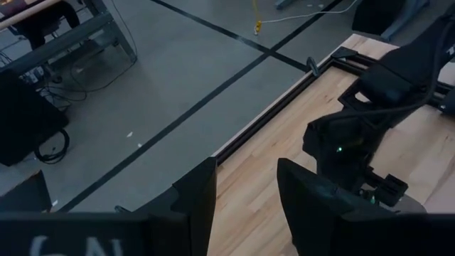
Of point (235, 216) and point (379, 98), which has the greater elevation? point (379, 98)
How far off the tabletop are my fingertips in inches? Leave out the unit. 17.1
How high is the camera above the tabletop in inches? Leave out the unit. 21.0
